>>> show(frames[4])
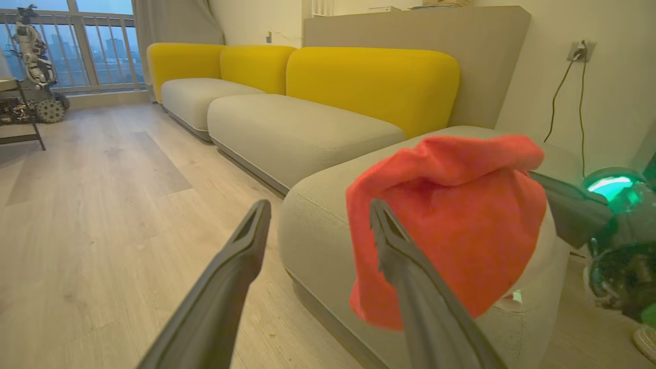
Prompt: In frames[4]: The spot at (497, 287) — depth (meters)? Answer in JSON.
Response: {"value_m": 0.131}

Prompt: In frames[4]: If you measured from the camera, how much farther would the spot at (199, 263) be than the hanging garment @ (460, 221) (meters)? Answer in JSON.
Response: {"value_m": 0.681}

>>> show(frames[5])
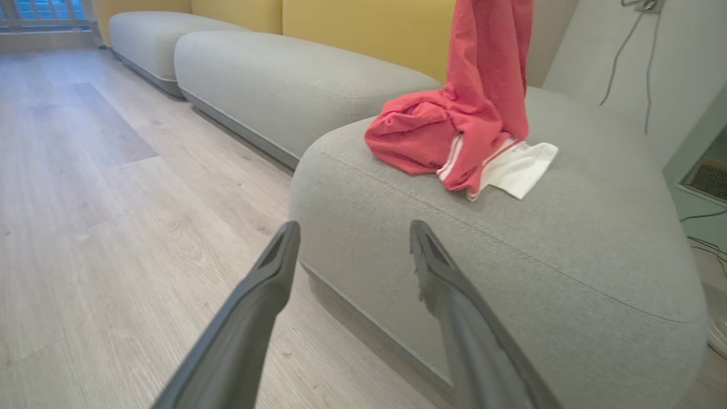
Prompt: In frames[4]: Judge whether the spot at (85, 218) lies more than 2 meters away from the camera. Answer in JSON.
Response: {"value": false}

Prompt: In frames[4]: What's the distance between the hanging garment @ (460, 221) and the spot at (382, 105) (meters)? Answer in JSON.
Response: {"value_m": 1.261}

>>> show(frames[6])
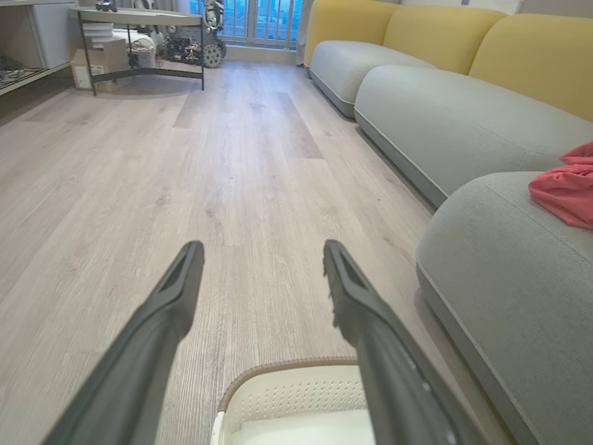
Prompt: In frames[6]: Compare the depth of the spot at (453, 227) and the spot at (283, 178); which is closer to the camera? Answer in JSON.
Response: {"value": "spot at (453, 227)"}

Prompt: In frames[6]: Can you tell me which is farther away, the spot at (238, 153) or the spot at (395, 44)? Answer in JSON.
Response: {"value": "spot at (395, 44)"}

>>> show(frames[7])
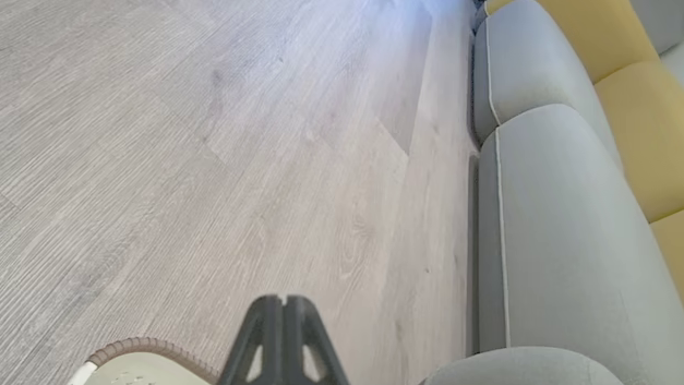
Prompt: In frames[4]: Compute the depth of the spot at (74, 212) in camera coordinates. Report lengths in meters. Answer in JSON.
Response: {"value_m": 1.008}

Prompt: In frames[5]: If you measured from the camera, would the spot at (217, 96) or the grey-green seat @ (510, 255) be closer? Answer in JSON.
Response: {"value": "grey-green seat @ (510, 255)"}

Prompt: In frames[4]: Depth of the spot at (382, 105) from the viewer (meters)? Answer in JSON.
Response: {"value_m": 1.308}

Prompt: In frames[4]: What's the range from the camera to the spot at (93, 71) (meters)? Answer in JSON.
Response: {"value_m": 2.772}

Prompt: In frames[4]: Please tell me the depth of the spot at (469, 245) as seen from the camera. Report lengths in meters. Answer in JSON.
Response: {"value_m": 0.129}

